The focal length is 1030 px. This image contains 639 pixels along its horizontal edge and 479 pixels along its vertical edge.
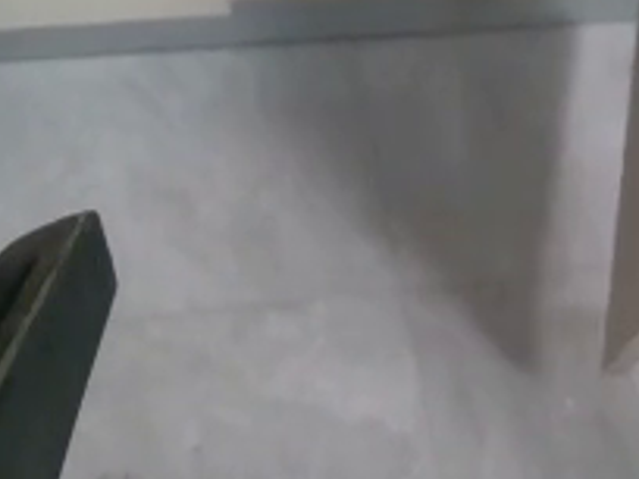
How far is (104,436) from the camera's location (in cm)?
80.1

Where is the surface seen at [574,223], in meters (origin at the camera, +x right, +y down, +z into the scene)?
(0.235, -0.014, 0.924)

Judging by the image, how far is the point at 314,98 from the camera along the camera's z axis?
3.154ft

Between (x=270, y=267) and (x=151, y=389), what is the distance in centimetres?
14.4

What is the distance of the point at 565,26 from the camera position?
102.0 centimetres

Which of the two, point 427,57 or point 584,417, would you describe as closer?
point 584,417

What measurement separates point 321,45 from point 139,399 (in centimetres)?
38.3

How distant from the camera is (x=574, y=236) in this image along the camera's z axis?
0.917 meters

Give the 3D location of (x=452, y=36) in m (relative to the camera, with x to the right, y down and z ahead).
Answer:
(0.132, -0.200, 1.006)

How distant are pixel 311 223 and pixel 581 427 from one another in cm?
29.1

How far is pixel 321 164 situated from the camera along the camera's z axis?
3.045ft

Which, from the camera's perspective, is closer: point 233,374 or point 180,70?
point 233,374

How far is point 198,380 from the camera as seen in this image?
2.715 feet

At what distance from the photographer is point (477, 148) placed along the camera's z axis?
953mm

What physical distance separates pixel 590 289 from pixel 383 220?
7.67 inches

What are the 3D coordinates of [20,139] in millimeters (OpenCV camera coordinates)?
(-257, -85, 909)

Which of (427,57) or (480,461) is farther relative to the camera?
(427,57)

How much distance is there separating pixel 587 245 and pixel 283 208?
0.910ft

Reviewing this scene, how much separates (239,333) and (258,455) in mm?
104

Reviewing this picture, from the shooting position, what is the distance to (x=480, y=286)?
0.888 meters

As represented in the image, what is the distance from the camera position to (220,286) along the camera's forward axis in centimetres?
86.6
